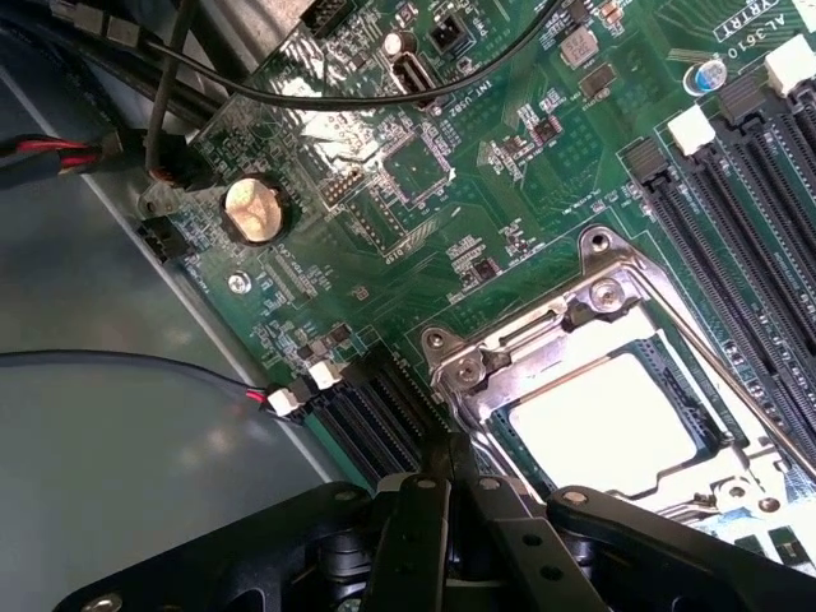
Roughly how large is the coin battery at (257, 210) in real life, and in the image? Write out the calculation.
Real size ≈ 2.1 cm
Opposite edges: (235, 181), (276, 235)
Apparent size = √((276 − 235)² + (235 − 181)²) = 68 px
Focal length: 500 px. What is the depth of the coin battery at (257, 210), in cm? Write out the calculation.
Depth = focal length × real size ÷ apparent size = 500 × 2.1 ÷ 68 = 15.4 cm
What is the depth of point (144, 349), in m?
0.153
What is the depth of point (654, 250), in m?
0.133
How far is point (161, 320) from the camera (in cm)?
16.4
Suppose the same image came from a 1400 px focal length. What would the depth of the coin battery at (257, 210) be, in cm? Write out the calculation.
Depth = focal length × real size ÷ apparent size = 1400 × 2.1 ÷ 68 = 43.2 cm
